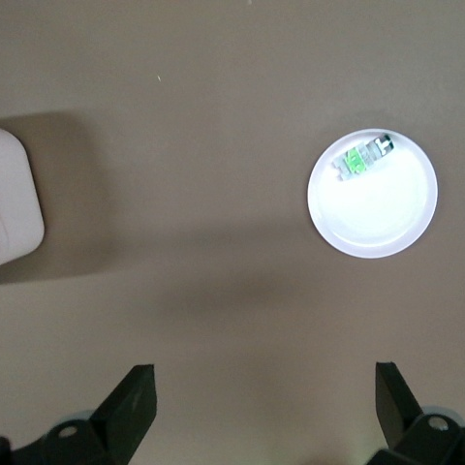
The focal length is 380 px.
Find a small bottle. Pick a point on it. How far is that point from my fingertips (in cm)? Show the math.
Where the fingertips would meet: at (265, 370), depth ~ 16.4 cm
Small bottle: at (357, 160), depth ~ 51.6 cm
Ahead = object depth - fingertip depth = 51.6 - 16.4 = 35.2 cm
Right of the fingertips ~ 10.4 cm
Down from the fingertips ~ -16.1 cm
Straight-line distance = sqrt(ahead**2 + right**2 + down**2) = sqrt(35.2**2 + 10.4**2 + (-16.1)**2) = 40.1 cm
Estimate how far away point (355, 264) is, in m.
0.573
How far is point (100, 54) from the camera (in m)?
0.539
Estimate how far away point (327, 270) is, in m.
0.577
